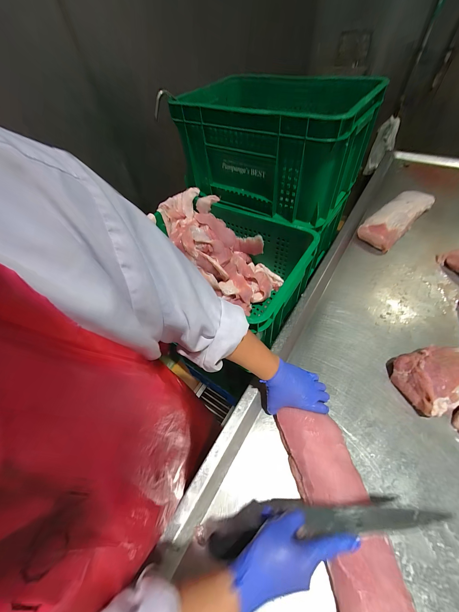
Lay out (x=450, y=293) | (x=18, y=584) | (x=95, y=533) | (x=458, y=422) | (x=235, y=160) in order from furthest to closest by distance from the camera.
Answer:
(x=450, y=293) → (x=235, y=160) → (x=458, y=422) → (x=95, y=533) → (x=18, y=584)

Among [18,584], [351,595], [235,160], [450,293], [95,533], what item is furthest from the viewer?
[450,293]

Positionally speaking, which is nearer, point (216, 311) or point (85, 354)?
point (85, 354)

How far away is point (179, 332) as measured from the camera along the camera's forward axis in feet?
1.230

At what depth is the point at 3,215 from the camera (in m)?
0.159

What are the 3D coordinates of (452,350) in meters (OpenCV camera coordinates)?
(0.547, 0.109, 0.550)

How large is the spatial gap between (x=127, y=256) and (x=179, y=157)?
0.664 m

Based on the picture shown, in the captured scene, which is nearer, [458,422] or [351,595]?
[351,595]

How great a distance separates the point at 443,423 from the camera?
0.495 meters

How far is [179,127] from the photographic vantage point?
649 millimetres

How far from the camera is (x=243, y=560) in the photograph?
0.287 metres

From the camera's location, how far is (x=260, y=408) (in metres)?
0.525

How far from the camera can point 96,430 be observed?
0.221 m

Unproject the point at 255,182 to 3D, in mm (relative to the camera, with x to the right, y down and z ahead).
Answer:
(77, -376, 680)

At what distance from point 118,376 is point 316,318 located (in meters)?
0.577

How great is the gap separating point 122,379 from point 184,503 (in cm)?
34.2

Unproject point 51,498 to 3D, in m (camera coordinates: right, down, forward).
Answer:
(-0.148, 0.160, 0.186)

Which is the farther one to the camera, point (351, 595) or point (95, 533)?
point (351, 595)

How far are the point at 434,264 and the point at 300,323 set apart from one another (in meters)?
0.566

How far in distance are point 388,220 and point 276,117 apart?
63.5 centimetres

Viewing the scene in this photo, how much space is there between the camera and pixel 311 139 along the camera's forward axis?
490 millimetres

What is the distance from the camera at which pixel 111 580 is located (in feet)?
0.827

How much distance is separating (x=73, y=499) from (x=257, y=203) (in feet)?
2.390
